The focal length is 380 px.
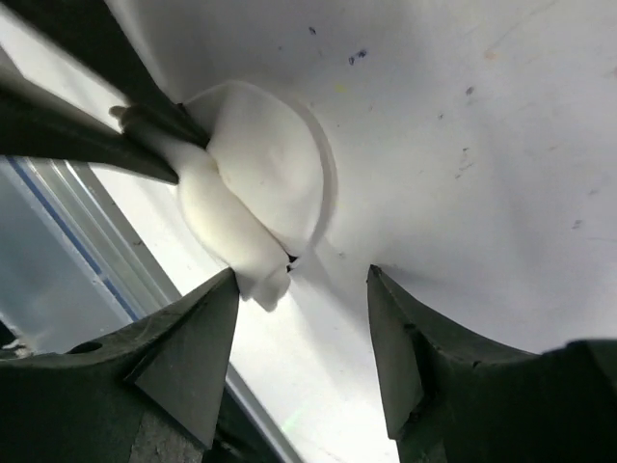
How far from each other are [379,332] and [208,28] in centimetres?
11.8

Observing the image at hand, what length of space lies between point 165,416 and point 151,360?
15 millimetres

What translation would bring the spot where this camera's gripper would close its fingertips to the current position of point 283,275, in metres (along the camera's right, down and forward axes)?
(-0.008, 0.000, 0.007)

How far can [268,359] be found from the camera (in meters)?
0.23

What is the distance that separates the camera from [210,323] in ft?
0.36

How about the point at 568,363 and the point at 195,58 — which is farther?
the point at 195,58

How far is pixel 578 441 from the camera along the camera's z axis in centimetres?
3.5

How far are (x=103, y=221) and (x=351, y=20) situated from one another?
8.22 inches

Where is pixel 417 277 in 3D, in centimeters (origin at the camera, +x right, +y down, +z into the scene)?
(3.7, 1.8, 14.0)

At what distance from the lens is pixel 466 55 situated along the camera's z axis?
9.6 cm

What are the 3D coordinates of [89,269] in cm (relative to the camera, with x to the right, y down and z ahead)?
(-17.3, 3.1, 28.7)

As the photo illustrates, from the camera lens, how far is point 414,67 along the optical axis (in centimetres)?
10.3

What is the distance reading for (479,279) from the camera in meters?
0.13

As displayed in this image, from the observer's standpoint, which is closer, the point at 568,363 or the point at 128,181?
the point at 568,363

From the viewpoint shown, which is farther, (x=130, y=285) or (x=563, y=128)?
(x=130, y=285)

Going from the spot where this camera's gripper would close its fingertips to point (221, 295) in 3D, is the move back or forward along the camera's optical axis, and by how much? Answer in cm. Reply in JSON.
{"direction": "back", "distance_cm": 2.5}

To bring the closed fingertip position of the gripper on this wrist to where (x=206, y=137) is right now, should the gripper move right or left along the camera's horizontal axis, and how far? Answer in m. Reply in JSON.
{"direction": "left", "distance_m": 0.037}

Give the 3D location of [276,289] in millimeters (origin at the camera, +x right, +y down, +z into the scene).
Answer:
(-16, 24, 154)

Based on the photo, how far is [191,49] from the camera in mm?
139

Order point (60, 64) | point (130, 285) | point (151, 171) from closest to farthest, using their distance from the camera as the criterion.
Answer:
point (151, 171) < point (60, 64) < point (130, 285)

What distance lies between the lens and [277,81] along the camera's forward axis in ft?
0.42

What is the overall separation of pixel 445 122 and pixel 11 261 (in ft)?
1.54

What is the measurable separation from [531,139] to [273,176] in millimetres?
87

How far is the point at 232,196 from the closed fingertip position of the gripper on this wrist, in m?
0.04

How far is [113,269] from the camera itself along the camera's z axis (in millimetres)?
274

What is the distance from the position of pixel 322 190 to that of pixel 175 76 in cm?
7.5

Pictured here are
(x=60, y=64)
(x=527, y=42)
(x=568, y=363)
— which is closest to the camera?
(x=568, y=363)
